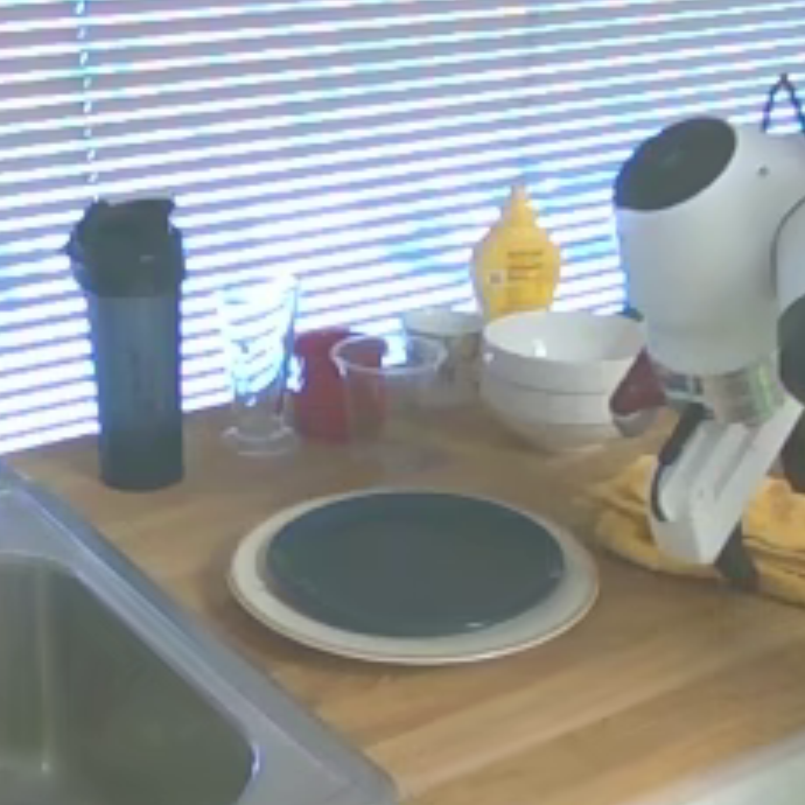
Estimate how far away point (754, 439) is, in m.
0.88
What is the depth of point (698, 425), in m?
0.85
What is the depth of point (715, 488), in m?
0.86
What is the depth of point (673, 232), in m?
0.75
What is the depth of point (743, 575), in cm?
95.3
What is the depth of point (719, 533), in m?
0.88
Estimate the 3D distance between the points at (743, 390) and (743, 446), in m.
0.07
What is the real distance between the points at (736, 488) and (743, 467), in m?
0.01
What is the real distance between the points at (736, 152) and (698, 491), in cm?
20.8
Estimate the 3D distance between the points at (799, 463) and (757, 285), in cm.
24.6
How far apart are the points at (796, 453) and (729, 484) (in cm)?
12.7
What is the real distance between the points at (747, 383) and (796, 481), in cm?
20.7
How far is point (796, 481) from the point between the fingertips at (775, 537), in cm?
4.3
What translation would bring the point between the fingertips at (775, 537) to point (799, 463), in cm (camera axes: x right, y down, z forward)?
1.0, -5.1, -1.7
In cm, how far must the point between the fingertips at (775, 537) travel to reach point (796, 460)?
5.7
